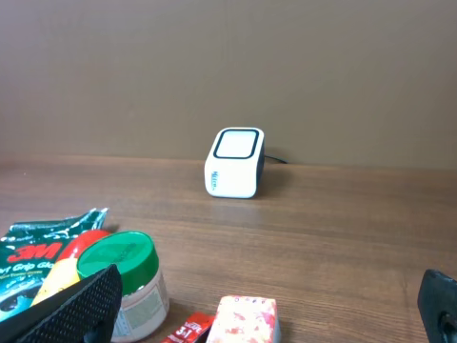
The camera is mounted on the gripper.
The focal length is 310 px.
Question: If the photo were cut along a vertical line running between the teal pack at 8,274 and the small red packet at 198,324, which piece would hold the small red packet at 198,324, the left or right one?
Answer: right

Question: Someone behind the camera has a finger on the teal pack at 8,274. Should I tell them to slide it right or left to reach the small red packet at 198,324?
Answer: right

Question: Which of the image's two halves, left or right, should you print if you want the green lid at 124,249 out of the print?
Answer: right

